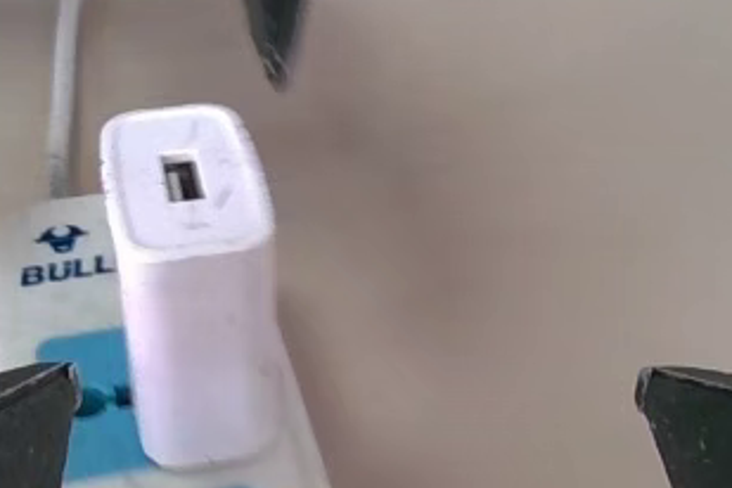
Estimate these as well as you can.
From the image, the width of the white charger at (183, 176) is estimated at 1.0 inches.
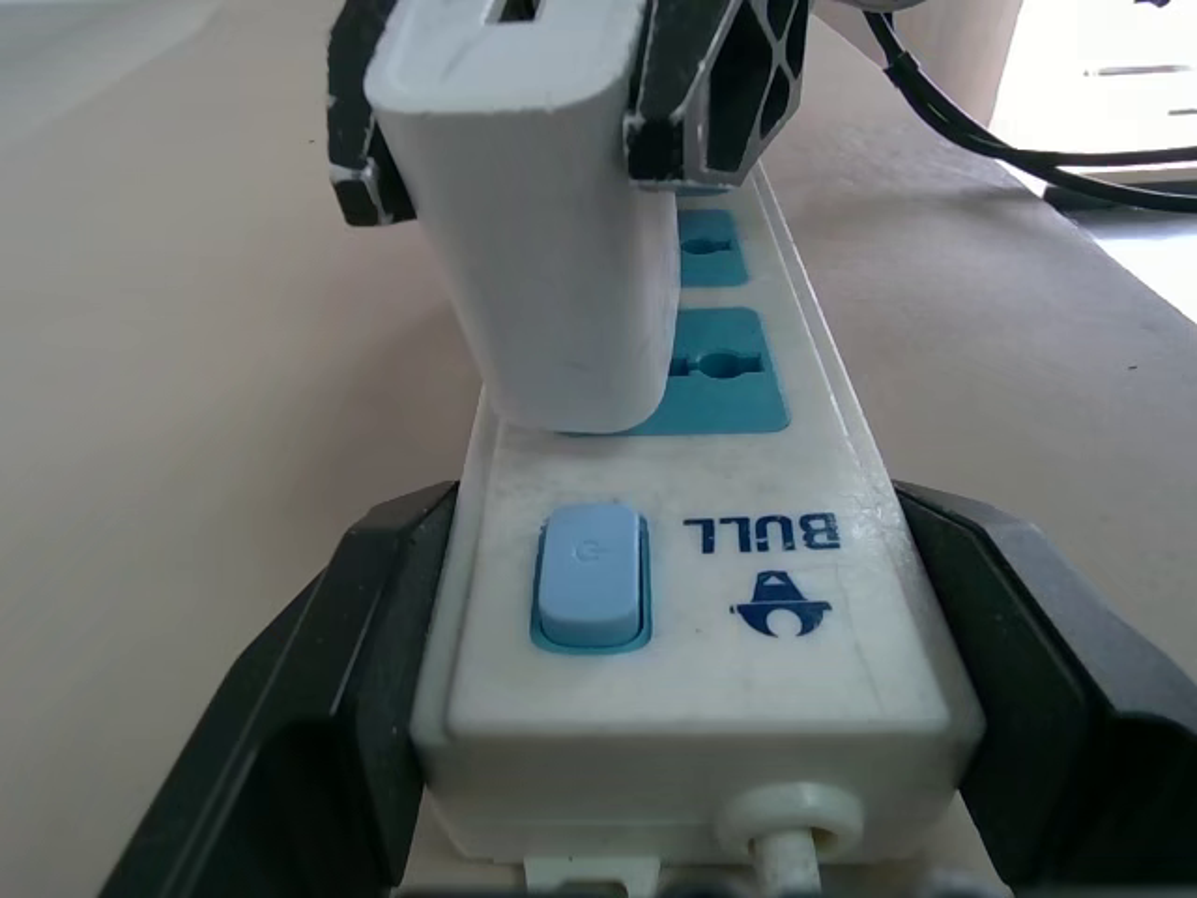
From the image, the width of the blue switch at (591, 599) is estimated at 0.4 inches.
